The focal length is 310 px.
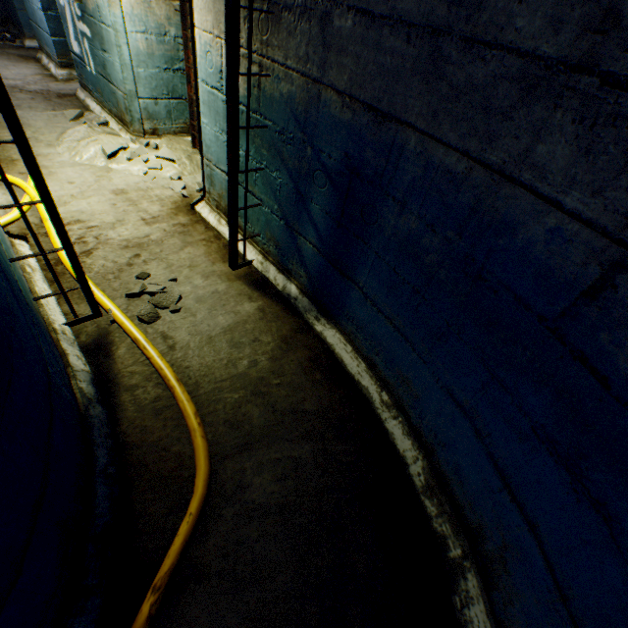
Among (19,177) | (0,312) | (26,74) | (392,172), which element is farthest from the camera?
(26,74)

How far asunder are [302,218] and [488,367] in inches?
63.7

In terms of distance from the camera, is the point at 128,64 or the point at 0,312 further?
the point at 128,64

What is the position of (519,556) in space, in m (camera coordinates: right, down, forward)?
(0.86, 1.02, 1.31)

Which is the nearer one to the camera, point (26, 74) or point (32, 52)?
point (26, 74)

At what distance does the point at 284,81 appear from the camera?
2.00m

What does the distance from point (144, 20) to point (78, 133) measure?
5.40 feet

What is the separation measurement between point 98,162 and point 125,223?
1.43 metres

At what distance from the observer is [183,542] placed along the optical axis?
1.47m

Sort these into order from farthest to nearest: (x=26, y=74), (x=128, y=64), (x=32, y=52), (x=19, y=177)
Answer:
(x=32, y=52) → (x=26, y=74) → (x=128, y=64) → (x=19, y=177)

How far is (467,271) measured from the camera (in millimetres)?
1430

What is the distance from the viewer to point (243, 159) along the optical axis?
2.65 m

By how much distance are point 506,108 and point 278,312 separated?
2.00 m

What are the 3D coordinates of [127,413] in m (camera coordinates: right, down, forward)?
(-1.13, 0.60, 1.89)

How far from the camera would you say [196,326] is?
8.01 ft

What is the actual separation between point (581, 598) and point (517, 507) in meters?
0.30

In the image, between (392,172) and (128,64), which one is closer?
(392,172)

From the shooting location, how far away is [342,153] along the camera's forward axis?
1863 mm

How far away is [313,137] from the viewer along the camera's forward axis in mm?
2002

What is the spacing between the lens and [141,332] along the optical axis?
7.41ft

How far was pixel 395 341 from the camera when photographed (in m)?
1.98

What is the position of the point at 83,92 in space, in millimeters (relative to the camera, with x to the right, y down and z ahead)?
(-3833, -3686, 5230)

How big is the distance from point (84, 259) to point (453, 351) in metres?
3.00
